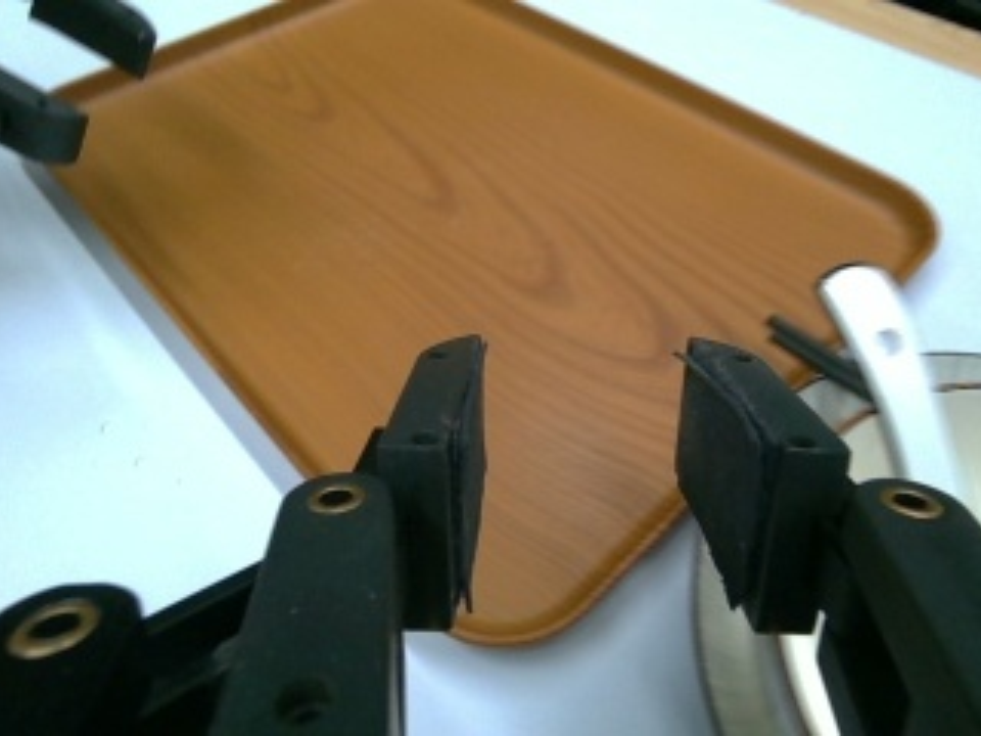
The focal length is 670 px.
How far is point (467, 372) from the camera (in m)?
0.093
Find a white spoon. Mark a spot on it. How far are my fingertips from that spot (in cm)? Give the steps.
Where the fingertips would meet: pixel (579, 406), depth ≈ 11.2 cm
White spoon: pixel (890, 360), depth ≈ 14.6 cm
Forward = object depth - fingertip depth = 14.6 - 11.2 = 3.4 cm
Right of the fingertips ≈ 7.1 cm
Down from the fingertips ≈ -0.8 cm
Distance = √(forward² + right² + down²) = √(3.4² + 7.1² + (-0.8)²) = 7.9 cm
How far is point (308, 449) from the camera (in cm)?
22.8
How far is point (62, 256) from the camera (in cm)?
29.0
